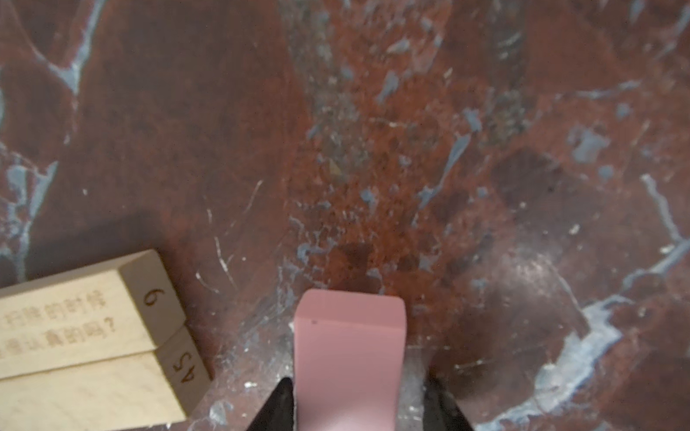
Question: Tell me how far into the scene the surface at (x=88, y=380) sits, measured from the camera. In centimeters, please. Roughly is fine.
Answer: 9 cm

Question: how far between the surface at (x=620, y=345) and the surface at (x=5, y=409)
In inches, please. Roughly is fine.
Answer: 8 in

